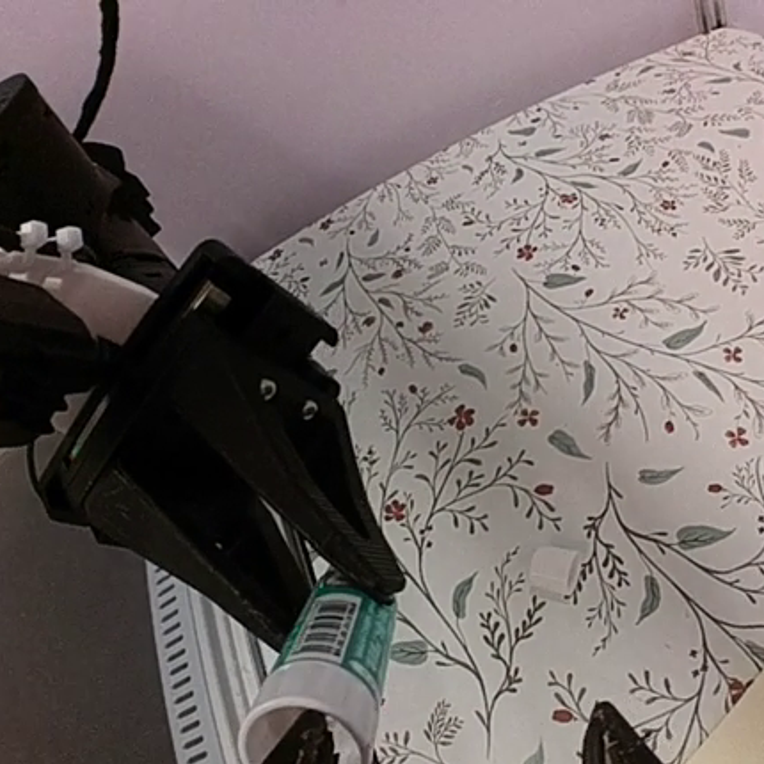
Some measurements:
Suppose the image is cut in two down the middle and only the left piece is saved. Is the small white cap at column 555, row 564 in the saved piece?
no
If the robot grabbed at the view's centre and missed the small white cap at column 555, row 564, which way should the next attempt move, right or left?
right
